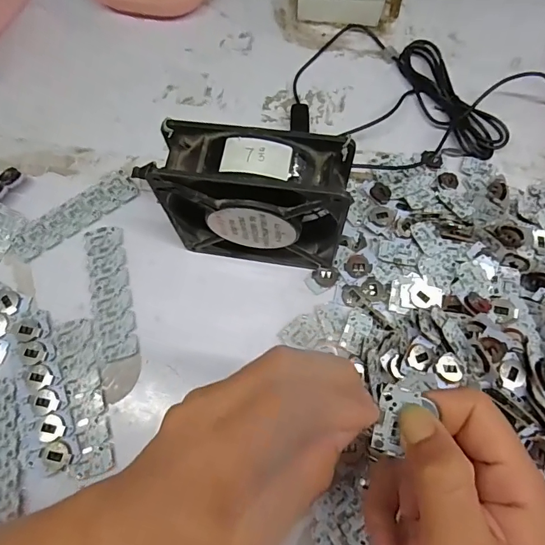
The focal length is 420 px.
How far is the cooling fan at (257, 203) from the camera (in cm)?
29.6
